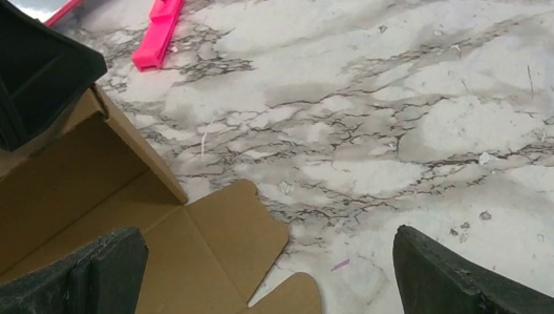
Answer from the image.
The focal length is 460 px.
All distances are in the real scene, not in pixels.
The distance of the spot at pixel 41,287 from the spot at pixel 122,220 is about 24.4 centimetres.
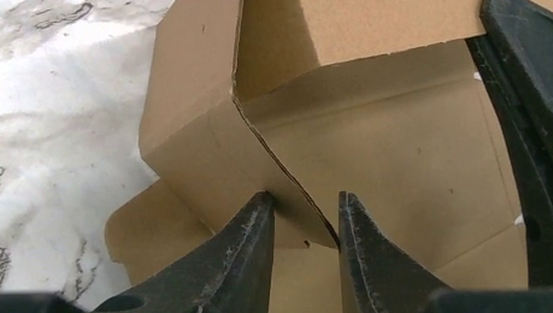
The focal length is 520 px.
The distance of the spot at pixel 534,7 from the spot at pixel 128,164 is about 15.4 centimetres.
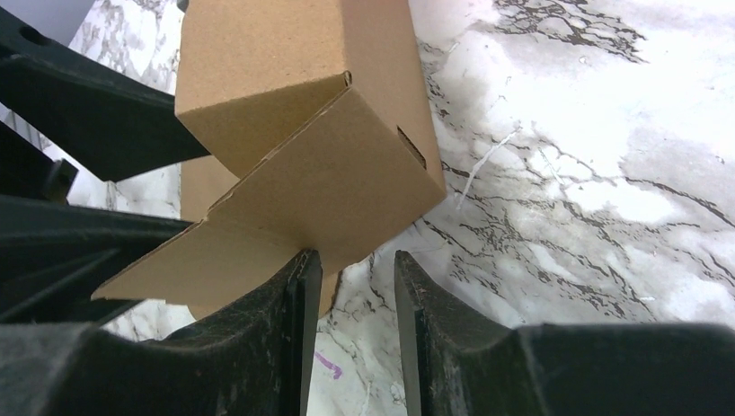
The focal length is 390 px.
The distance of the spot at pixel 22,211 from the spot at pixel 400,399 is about 14.7 centimetres.
